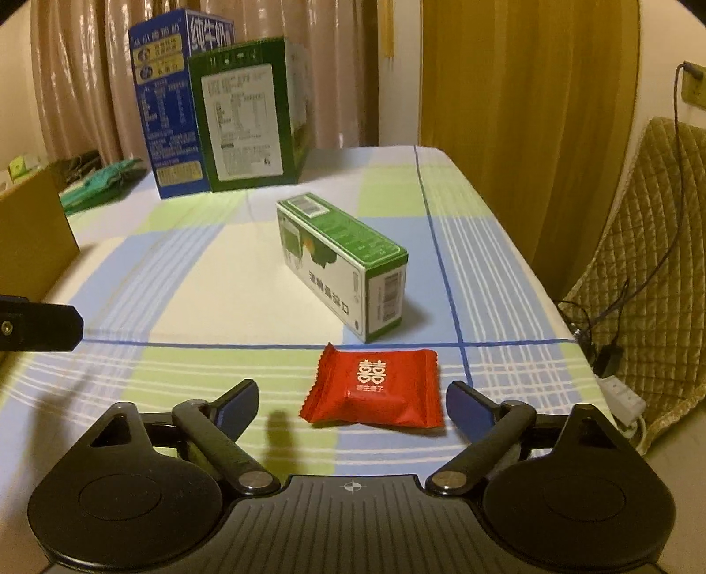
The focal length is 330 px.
Operator: If the tall blue printed carton near x=177, y=170 is the reference, is the red packet farther from the camera or closer?
Options: closer | farther
Robot: closer
Operator: Without touching the camera, which way should the tall blue printed carton near x=177, y=170 be moved sideways so that it's centred horizontally in the frame?
Options: right | left
Robot: right
Operator: Is the tall blue printed carton near x=177, y=170 on the right-hand or left-hand side of the red packet in this picture?
Options: left | right
Robot: left
Operator: Where the shorter dark green carton near x=251, y=90 currently is, that's where the tall blue printed carton near x=177, y=170 should go; what's the move in the camera's left/right, up/down and forward/back directions?
Options: left by 5.0 inches, up by 2.6 inches, back by 2.8 inches | right by 5.0 inches, up by 2.6 inches, back by 2.8 inches | left by 5.0 inches, down by 2.6 inches, back by 2.8 inches | right by 5.0 inches, down by 2.6 inches, back by 2.8 inches
Robot: right by 5.0 inches, up by 2.6 inches, back by 2.8 inches
Operator: Is the width of the red packet too great for fingers that open to 2 inches?
Options: Yes | No
Robot: No
